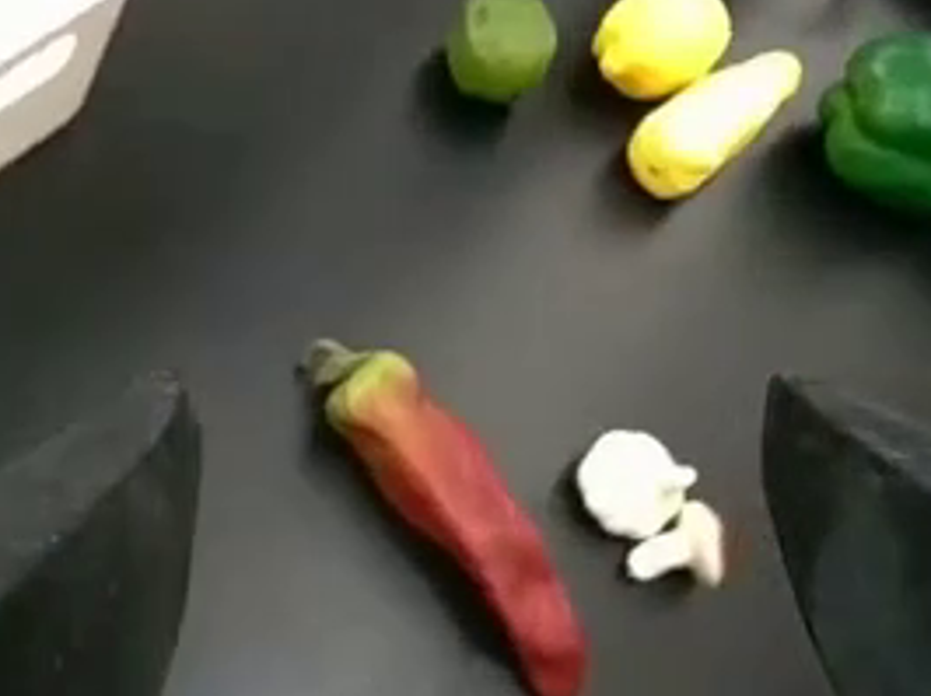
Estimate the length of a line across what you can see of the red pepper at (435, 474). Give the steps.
Physical span ≈ 13.1 cm
Edges: (339, 345), (582, 669)
Apparent span = √((582 - 339)² + (669 - 345)²) = 405 px
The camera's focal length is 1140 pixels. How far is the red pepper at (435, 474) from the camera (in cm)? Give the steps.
Distance = focal length × physical span / apparent span = 1140 × 13.1 / 405 = 36.9 cm
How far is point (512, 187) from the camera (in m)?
0.479
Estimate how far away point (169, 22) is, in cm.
46.4
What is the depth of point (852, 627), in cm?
9.0
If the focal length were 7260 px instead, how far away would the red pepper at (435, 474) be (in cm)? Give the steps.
Distance = focal length × physical span / apparent span = 7260 × 13.1 / 405 = 234.8 cm
